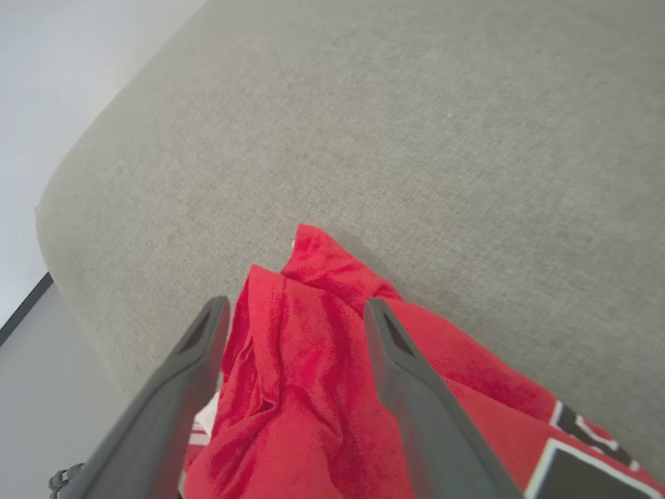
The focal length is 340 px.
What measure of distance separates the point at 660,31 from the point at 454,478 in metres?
0.305

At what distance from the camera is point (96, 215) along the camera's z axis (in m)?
0.329

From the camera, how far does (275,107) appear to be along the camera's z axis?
0.959 feet

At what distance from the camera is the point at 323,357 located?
0.499ft

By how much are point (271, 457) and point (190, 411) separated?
7.7 cm

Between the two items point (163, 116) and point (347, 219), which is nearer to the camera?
point (347, 219)

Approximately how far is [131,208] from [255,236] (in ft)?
0.511

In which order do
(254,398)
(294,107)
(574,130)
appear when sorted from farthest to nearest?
(294,107) → (574,130) → (254,398)

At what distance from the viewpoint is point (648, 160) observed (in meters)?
0.189

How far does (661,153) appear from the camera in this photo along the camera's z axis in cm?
18.9

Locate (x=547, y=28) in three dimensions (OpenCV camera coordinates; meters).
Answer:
(0.149, -0.154, 0.248)

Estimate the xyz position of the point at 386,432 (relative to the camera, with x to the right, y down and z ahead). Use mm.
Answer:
(22, 75, 143)

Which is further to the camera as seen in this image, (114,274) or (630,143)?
(114,274)

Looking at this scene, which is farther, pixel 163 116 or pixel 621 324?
pixel 163 116

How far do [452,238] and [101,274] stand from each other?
304mm

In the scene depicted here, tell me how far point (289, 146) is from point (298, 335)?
0.166 metres

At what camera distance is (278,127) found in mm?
280

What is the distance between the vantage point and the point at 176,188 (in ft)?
0.974

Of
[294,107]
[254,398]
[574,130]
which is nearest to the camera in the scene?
[254,398]

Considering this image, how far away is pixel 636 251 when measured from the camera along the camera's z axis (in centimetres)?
17.4

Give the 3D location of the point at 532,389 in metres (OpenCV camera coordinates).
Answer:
(0.080, 0.057, 0.146)

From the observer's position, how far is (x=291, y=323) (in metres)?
0.158

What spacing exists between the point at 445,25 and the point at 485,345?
0.806ft
